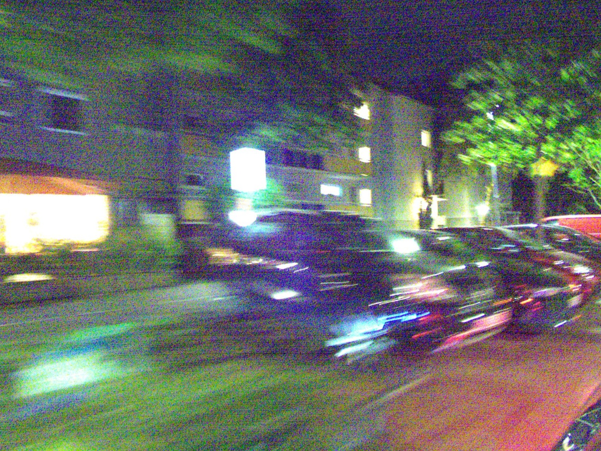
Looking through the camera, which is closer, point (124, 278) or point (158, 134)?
point (124, 278)

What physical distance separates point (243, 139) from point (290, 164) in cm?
737

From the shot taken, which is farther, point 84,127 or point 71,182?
point 84,127

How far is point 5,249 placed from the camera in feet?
24.0

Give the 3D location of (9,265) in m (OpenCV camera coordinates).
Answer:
(-5.66, 0.76, 7.34)

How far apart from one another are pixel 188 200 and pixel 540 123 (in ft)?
41.2

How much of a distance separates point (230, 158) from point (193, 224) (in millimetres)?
5315

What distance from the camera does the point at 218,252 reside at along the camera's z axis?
22.1 ft

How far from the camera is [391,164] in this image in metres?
26.4

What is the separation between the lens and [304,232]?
19.4 ft

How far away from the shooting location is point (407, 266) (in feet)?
13.3

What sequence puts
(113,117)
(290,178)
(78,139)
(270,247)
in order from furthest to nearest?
1. (290,178)
2. (78,139)
3. (270,247)
4. (113,117)

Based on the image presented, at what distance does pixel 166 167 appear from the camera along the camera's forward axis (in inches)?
602

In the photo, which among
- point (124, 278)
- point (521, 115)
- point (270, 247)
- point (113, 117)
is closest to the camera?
point (113, 117)

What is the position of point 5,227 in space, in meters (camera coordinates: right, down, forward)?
(-14.03, 0.08, 17.98)

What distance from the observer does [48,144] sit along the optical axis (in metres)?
12.2

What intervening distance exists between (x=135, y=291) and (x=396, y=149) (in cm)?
2106

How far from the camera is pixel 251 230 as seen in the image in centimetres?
623

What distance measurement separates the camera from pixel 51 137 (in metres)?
12.3

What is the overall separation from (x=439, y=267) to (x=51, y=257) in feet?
24.4

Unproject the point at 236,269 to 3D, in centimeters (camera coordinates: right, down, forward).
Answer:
(-100, 67, 615)

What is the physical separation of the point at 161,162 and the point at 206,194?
365 cm

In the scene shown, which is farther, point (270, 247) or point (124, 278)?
point (124, 278)
